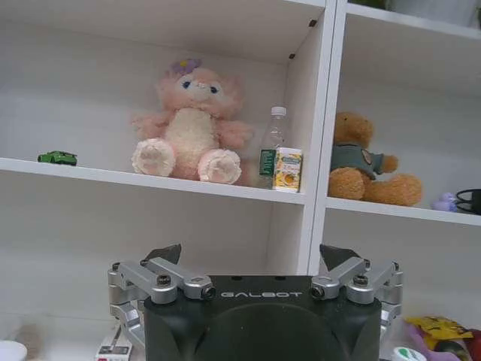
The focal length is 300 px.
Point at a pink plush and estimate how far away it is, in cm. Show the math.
Pixel: (188, 141)
Edges: (152, 115), (250, 126)
Apparent span = sqrt((250 - 152)^2 + (126 - 115)^2) = 99 px
Actual span: about 20.0 cm
Distance = focal length * actual span / apparent span = 300 * 20.0 / 99 = 60.6 cm
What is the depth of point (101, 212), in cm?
68.8
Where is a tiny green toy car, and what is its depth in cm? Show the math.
Pixel: (57, 157)
Edges: (39, 155), (77, 159)
Apparent span = sqrt((77 - 39)^2 + (159 - 155)^2) = 38 px
Actual span: about 6.5 cm
Distance = focal length * actual span / apparent span = 300 * 6.5 / 38 = 51.3 cm
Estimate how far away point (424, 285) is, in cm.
76.9
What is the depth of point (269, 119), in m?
0.74
